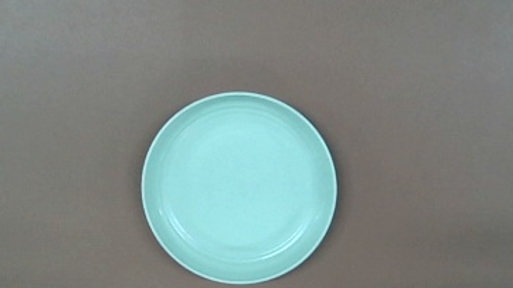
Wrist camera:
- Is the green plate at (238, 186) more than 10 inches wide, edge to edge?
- nope
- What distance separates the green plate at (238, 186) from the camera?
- 0.573 meters
